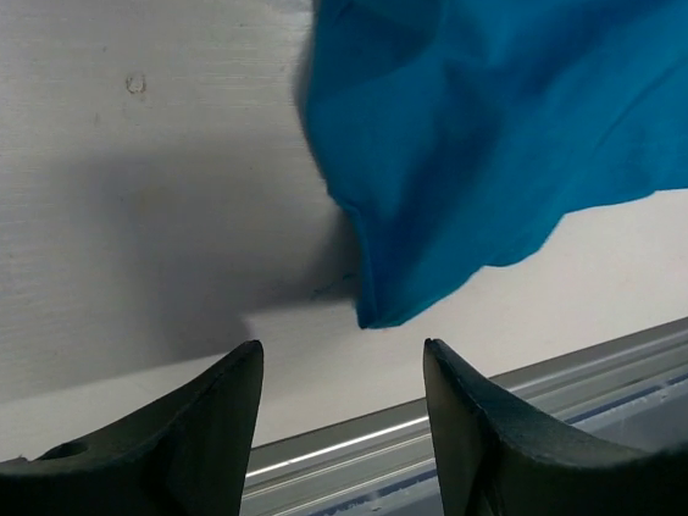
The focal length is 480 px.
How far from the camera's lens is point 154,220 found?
119 mm

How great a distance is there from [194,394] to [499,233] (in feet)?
0.298

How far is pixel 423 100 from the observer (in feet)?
0.383

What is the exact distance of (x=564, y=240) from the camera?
18.7 cm

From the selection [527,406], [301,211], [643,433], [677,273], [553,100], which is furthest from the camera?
[643,433]

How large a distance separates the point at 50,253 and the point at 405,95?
3.63 inches

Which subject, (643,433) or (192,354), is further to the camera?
(643,433)

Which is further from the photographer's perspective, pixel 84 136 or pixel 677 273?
pixel 677 273

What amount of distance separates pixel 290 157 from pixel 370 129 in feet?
0.070

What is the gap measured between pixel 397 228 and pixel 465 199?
0.021 metres

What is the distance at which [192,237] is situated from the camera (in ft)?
0.412

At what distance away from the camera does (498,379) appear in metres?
0.240

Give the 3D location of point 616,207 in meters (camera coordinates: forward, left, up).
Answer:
(0.187, -0.111, 0.020)

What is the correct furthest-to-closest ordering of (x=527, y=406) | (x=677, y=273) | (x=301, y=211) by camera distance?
(x=677, y=273) > (x=301, y=211) > (x=527, y=406)

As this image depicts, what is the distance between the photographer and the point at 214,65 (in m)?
0.102

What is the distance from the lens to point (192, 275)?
133 millimetres

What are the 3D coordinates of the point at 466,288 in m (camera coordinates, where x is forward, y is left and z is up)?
(0.182, -0.047, -0.012)

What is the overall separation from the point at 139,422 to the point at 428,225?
0.082 m

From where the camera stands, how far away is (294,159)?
0.402ft

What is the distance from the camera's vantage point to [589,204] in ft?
0.549

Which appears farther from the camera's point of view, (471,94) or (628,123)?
(628,123)

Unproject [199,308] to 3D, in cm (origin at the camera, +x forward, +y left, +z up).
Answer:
(14.1, 4.2, -1.5)

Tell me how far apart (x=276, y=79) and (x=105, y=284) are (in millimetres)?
68
